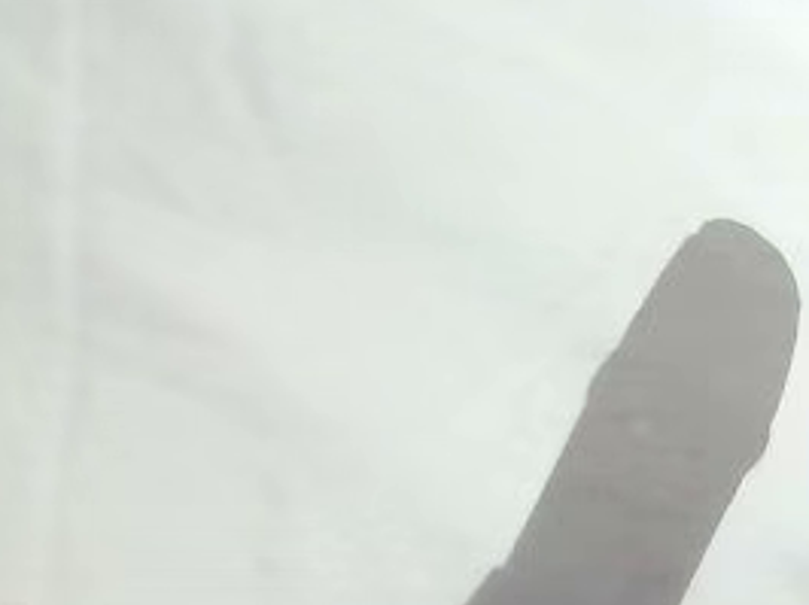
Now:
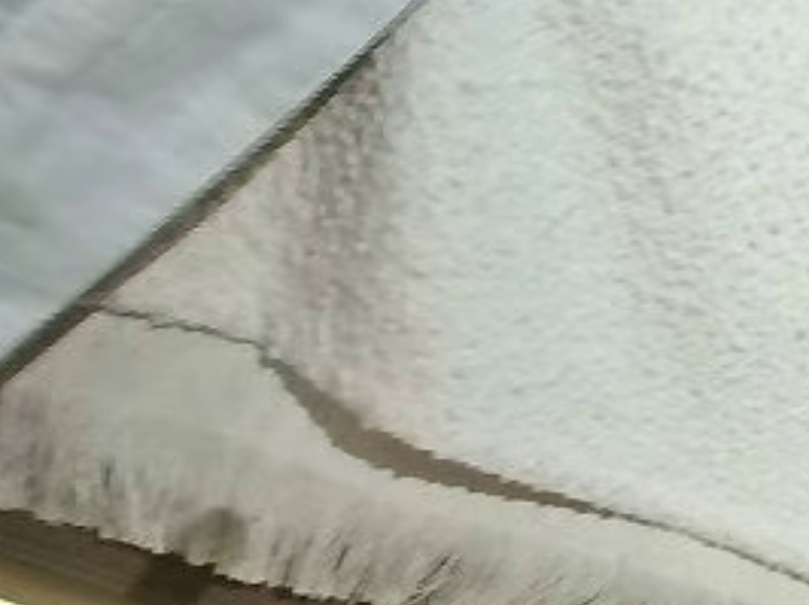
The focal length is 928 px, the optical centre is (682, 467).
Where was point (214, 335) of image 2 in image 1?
out of view
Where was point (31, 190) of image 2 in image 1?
out of view
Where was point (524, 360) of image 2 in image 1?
out of view
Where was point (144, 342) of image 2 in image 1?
out of view
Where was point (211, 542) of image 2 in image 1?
out of view
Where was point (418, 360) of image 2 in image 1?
out of view
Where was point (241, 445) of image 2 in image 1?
out of view
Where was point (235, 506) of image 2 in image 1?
out of view
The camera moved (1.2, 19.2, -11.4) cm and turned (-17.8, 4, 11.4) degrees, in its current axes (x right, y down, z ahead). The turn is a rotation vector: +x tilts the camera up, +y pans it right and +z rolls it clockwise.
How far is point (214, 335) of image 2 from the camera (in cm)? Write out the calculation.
In image 1: out of view, so can't triangulate
Estimated depth ≈ 27.4 cm
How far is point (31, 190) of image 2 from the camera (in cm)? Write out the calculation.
In image 1: out of view, so can't triangulate
Estimated depth ≈ 24.9 cm
